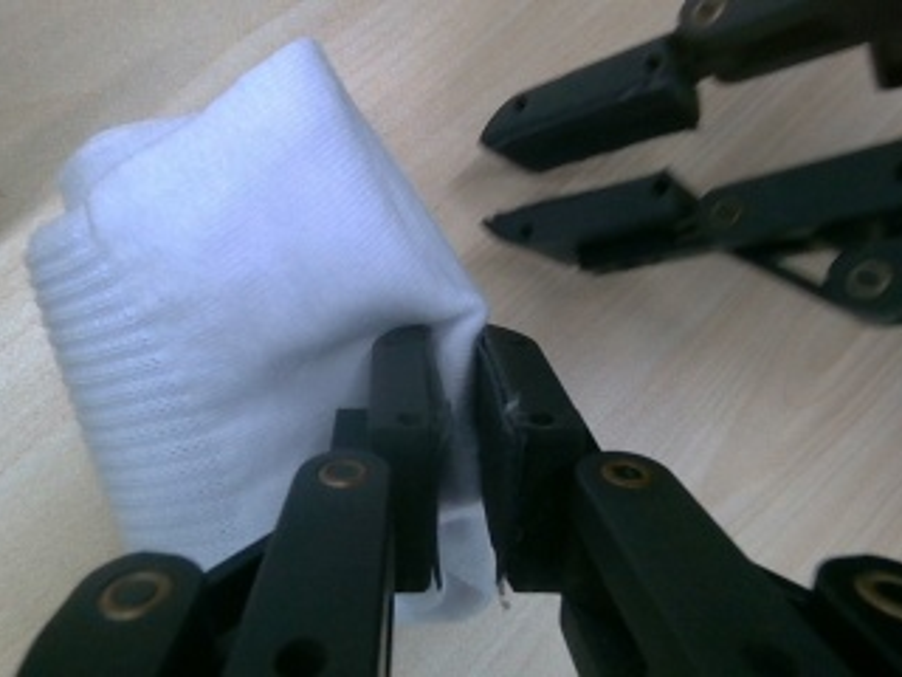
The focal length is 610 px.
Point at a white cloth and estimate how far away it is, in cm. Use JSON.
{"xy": [243, 246], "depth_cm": 8.9}
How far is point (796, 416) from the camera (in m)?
0.172
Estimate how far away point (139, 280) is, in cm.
8.7
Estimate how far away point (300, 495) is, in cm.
6.7
